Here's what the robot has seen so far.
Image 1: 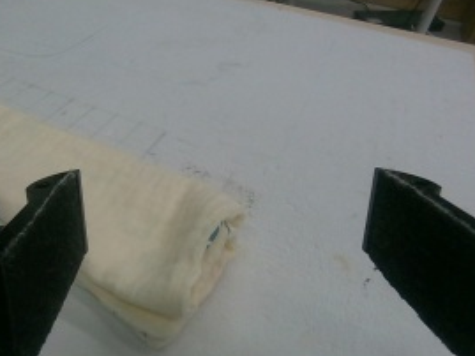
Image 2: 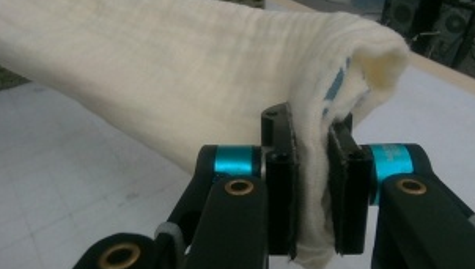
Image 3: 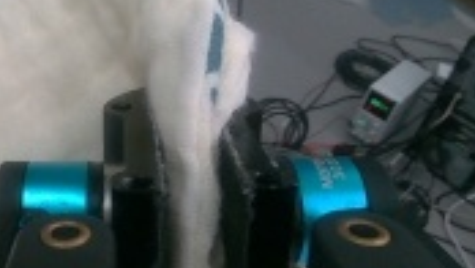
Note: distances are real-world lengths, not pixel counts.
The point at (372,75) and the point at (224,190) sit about one hundred eighty-three centimetres from each other.
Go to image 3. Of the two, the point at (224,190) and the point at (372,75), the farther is the point at (372,75).
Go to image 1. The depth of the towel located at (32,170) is eighteen centimetres.
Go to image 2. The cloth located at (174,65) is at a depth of sixteen centimetres.
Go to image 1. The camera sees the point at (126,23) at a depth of thirty-seven centimetres.
